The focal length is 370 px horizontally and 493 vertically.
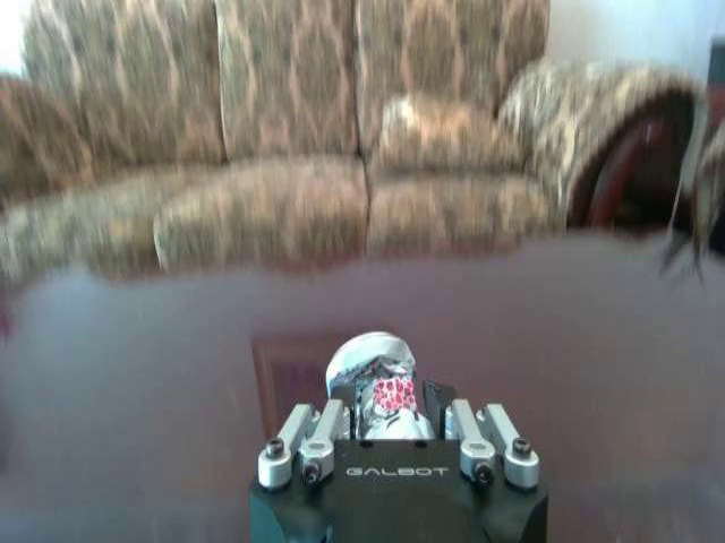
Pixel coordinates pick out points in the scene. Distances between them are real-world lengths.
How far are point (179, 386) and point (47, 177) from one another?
113.6cm

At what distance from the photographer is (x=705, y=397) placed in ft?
1.01

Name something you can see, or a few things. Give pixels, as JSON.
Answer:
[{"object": "crushed bottle", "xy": [380, 390]}]

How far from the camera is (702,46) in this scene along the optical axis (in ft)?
5.60

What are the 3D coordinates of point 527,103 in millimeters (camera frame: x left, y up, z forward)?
(-539, 436, 1228)

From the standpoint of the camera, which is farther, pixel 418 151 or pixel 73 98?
pixel 73 98

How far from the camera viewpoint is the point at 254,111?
1.41m

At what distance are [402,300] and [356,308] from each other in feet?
0.20

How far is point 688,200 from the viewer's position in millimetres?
937

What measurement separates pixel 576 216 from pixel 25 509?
1.08 m

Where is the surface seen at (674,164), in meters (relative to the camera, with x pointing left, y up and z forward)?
(-0.802, 0.218, 0.950)

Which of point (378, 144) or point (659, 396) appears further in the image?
point (378, 144)

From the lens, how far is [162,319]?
1.511ft

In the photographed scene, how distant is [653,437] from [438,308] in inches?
8.70

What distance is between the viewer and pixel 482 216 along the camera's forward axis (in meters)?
0.94

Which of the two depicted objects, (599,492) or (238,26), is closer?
(599,492)

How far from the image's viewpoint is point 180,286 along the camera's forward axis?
0.53 meters

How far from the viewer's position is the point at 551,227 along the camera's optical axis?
93.4cm
